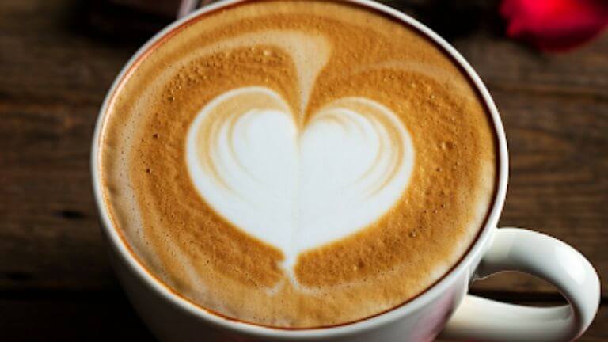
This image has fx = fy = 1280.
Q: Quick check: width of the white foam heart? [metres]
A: Probably around 0.050m.
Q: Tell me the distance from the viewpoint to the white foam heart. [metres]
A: Roughly 0.286m.
